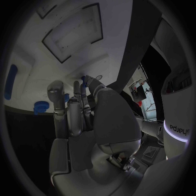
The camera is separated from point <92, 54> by 0.096 meters.
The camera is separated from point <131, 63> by 0.171 meters.
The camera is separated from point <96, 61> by 0.109 meters.
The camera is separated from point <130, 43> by 0.095 meters.
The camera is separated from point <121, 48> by 0.102 meters.
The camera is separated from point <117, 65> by 0.159 meters.
